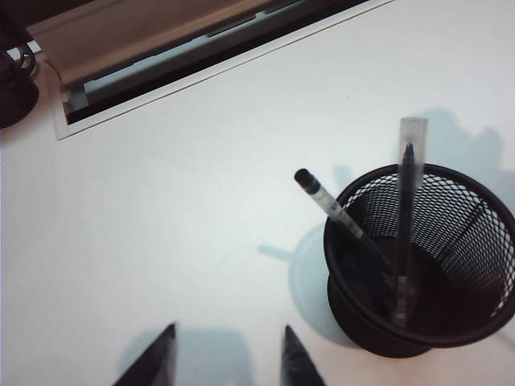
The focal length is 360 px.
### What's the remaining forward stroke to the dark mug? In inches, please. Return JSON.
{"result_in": 12.7}

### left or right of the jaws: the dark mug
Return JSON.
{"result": "left"}

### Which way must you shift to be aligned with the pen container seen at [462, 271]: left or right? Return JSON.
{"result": "right"}

